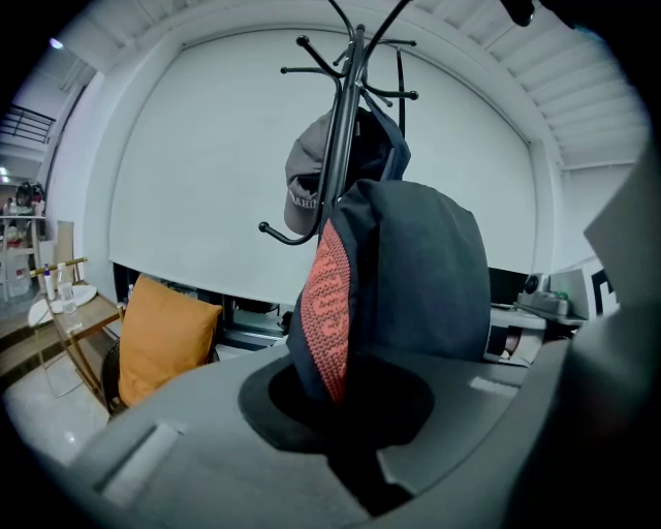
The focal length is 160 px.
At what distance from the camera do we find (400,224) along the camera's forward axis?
0.320ft

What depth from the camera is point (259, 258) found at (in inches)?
23.33

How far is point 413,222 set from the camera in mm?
98

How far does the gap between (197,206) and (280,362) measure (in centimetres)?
77.8

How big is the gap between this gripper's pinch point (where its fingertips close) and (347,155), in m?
0.241

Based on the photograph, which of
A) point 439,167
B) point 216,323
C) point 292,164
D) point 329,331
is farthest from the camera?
point 439,167

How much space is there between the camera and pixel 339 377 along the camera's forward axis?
7.1 centimetres

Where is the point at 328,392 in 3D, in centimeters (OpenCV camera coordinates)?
(-0.1, 7.0, 6.9)

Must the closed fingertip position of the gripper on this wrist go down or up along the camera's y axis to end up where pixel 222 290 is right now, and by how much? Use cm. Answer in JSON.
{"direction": "down", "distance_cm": 6.9}

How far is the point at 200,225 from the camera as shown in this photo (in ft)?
1.789

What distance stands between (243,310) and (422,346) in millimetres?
1329

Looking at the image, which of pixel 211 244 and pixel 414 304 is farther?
pixel 211 244

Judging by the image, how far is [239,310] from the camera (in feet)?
3.529

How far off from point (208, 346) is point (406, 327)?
0.541 meters

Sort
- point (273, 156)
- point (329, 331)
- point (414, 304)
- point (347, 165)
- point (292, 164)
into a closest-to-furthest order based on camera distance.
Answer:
point (329, 331) → point (414, 304) → point (347, 165) → point (292, 164) → point (273, 156)

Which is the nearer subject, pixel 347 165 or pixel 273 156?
pixel 347 165

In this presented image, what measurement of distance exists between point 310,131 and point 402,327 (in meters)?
0.360

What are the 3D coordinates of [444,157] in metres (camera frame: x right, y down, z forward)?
(0.589, -0.545, 0.608)

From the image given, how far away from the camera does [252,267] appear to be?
0.593m

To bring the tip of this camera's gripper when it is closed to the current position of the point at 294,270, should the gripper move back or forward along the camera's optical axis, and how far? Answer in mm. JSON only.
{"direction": "forward", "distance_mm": 504}

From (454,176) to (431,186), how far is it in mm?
193

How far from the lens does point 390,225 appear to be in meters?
0.099

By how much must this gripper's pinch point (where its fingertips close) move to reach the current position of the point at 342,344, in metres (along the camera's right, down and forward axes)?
(-0.002, -0.012, -0.037)

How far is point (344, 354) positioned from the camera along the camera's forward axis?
7.3cm

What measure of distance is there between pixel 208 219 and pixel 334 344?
73.8cm

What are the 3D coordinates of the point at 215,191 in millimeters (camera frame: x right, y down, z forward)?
(-486, -299, 535)

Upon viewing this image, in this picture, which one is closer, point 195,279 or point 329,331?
point 329,331
